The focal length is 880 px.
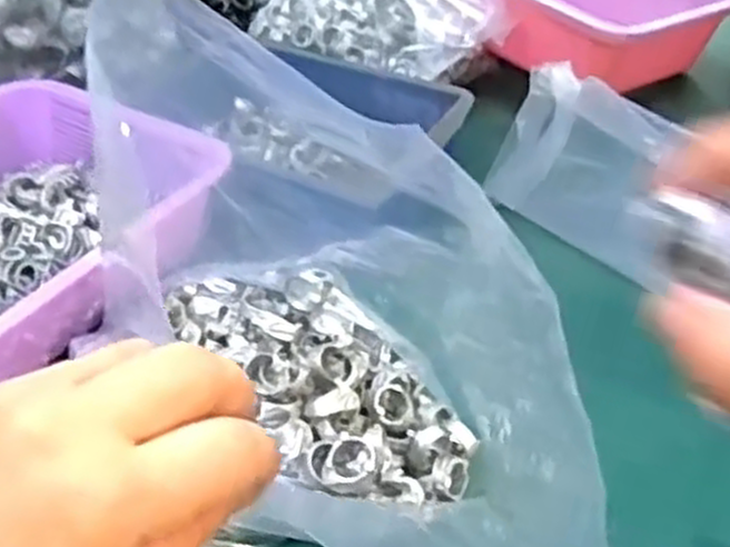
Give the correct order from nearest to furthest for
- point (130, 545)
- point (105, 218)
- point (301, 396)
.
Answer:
point (130, 545), point (301, 396), point (105, 218)

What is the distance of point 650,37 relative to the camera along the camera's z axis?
30.22 inches

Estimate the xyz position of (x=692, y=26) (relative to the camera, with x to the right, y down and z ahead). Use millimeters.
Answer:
(291, -219, 778)

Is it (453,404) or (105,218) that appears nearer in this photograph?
(453,404)

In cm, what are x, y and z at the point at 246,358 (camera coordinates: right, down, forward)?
(-6.4, 4.7, 47.7)

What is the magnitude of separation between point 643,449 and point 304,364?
0.217 meters

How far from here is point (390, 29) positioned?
2.572 feet

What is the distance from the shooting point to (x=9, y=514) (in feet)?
0.651

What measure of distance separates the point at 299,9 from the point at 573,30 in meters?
0.241

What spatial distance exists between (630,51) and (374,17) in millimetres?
229

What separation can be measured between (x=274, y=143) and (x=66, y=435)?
0.536 m

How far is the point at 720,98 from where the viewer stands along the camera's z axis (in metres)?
0.872

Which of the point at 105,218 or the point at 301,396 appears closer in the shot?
the point at 301,396

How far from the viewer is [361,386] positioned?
0.502 meters

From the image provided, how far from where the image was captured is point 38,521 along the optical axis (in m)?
0.199

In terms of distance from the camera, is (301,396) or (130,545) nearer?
(130,545)

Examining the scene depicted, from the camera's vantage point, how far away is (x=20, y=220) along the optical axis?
24.04 inches

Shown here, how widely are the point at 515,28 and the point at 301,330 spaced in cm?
41.8

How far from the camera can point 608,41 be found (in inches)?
30.19

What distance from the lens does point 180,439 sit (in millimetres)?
219

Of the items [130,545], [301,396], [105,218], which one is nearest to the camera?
[130,545]

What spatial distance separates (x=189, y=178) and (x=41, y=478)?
1.384 ft

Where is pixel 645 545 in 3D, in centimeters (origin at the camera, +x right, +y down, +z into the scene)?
(15.8, 15.3, 48.3)
